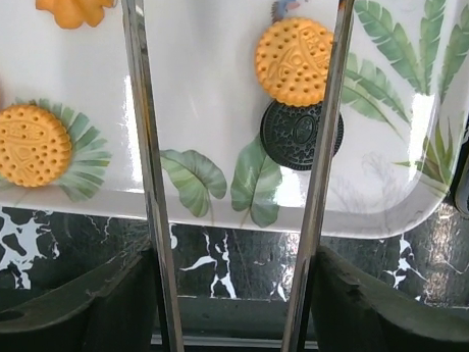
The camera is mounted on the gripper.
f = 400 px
Input: The leaf-print tray at (424, 4), the black cookie at (288, 129): which is nearer to the fingertips?
A. the leaf-print tray B. the black cookie
Output: B
Input: Which way should I jog the tool to line it up with the orange cookie at (293, 52), left or right?
A. left B. right
Output: B
Input: Is the gripper going to be short of the orange cookie at (293, 52) even after moving 5.9cm in the direction it points?
A. No B. Yes
Output: B
